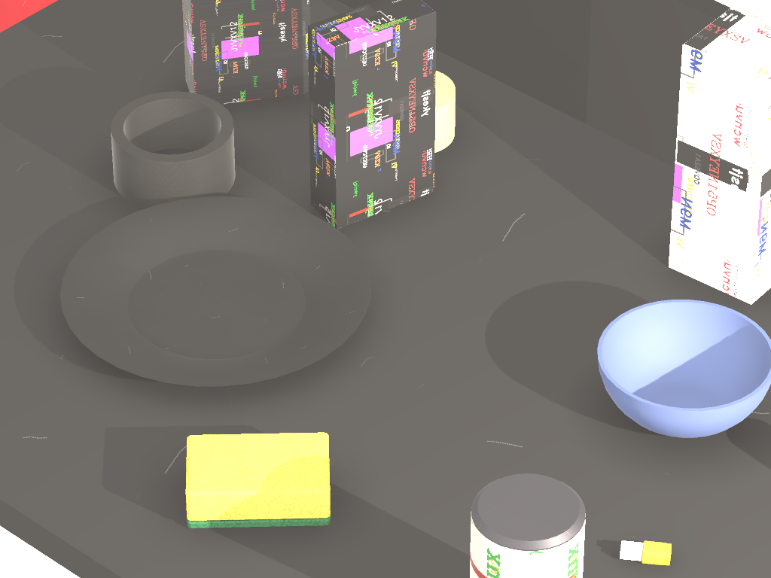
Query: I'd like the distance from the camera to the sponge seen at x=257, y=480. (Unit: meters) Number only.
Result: 2.36
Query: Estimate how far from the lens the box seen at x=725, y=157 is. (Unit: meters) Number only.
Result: 2.51
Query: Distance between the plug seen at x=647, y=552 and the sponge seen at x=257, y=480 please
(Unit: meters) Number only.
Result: 0.27
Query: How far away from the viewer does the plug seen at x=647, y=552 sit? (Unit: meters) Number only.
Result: 2.33
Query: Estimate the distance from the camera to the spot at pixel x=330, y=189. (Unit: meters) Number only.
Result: 2.62
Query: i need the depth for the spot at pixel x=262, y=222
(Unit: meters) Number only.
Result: 2.63
